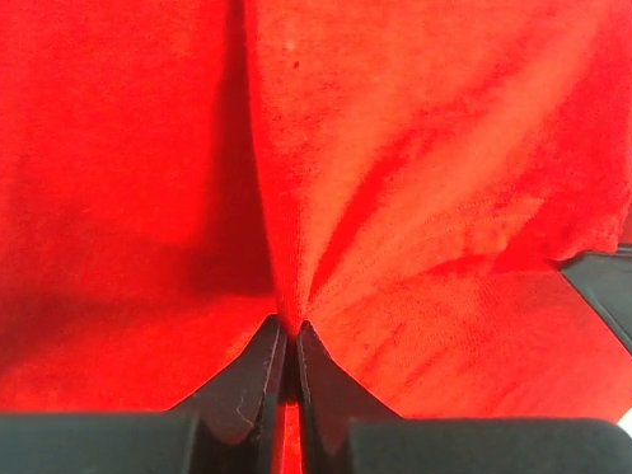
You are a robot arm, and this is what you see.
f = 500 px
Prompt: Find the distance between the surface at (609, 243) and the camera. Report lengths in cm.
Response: 20.7 centimetres.

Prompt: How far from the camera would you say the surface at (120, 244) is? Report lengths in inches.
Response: 5.0 inches.

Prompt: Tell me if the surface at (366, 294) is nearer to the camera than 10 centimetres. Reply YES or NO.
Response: NO.

